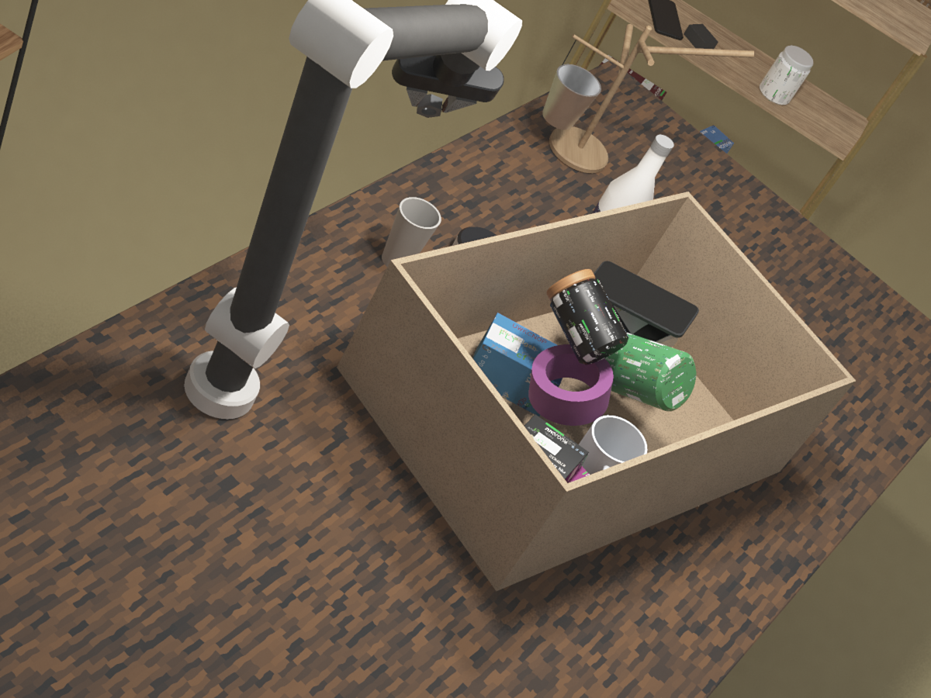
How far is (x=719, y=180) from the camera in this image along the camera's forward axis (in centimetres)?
298.3

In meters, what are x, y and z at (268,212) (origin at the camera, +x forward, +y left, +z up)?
(1.859, 0.226, 0.157)

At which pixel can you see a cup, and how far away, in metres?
(570, 95), 2.701 metres

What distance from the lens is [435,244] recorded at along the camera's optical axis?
2.540 metres

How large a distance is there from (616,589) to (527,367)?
13.48 inches

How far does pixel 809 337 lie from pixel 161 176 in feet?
5.340

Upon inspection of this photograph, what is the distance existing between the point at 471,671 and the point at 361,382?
0.448m

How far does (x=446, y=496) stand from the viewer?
2.150 m

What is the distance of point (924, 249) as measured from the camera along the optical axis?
14.697 ft

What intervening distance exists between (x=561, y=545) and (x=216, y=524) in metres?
0.454

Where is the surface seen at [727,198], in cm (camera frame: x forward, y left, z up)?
(295.3, -47.9, 27.6)

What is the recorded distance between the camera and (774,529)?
2.402 m

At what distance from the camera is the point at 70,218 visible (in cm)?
327.9

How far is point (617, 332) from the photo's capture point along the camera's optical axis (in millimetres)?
2213

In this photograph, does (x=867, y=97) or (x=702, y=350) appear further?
(x=867, y=97)

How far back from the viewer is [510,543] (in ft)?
6.791

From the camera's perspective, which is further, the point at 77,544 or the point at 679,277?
the point at 679,277

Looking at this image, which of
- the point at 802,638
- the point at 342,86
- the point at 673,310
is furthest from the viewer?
the point at 802,638
